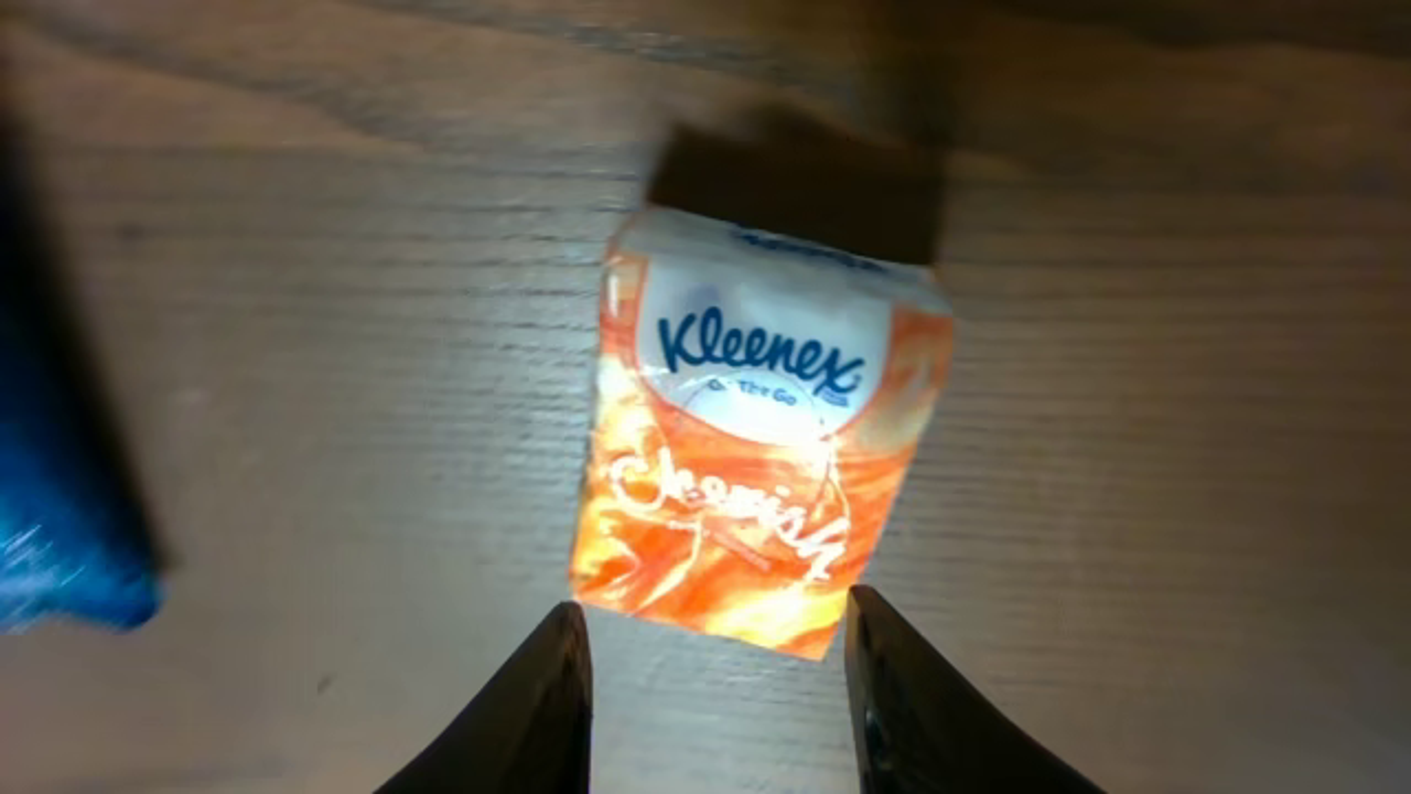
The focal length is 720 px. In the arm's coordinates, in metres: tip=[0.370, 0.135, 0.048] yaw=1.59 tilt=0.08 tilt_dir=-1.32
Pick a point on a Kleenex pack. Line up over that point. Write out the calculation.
Kleenex pack: pixel (759, 431)
Going straight down, the gripper lands at: (712, 535)
Gap right in the picture ~ 0.007 m
Gap up in the picture ~ 0.020 m
Picture right, in the arm's axes = (cos(yaw), sin(yaw)) = (cos(1.59), sin(1.59)) = (-0.019, 1.000)
Picture up, in the arm's axes = (-sin(yaw), cos(yaw)) = (-1.000, -0.019)
Move = gap right * picture right + gap up * picture up = 0.007 * (-0.019, 1.000) + 0.020 * (-1.000, -0.019) = (-0.020, 0.007) m
Goal = tip + move = (0.370, 0.135) + (-0.020, 0.007) = (0.350, 0.142) m
Length of the move = sqrt((-0.020)**2 + 0.007**2) = 0.021 m
Already lined up (within 0.02 m)? 0.021 >= 0.02, so no
